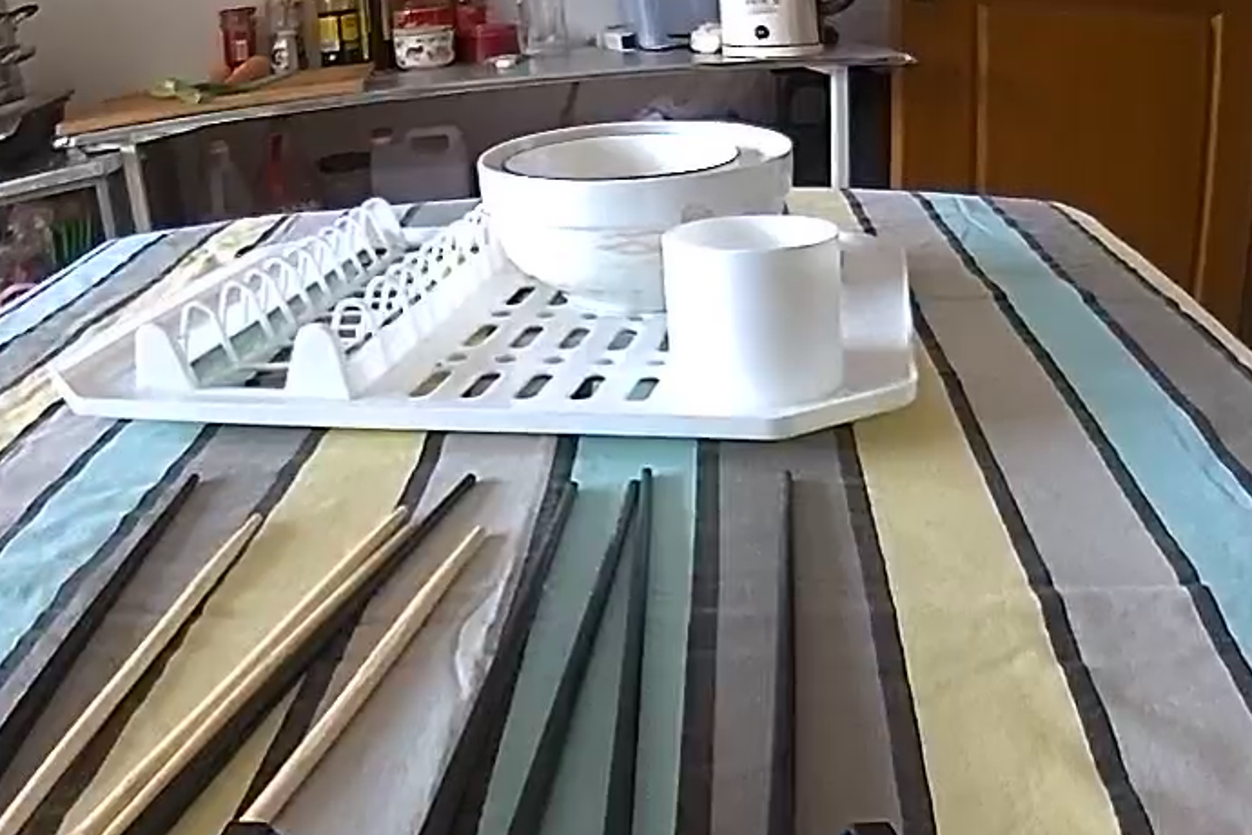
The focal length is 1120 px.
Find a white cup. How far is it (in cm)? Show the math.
Position in the image: (753, 285)
Endpoints: (666, 318), (840, 309)
Apparent size = sqrt((840 - 666)**2 + (318 - 309)**2) = 174 px
Actual size ~ 6.5 cm
Depth = focal length * actual size / apparent size = 1120 * 6.5 / 174 = 41.8 cm
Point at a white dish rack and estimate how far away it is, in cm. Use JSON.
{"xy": [331, 343], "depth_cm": 43.8}
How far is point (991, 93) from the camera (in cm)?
155.2
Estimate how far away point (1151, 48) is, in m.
1.533
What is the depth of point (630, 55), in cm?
158.8
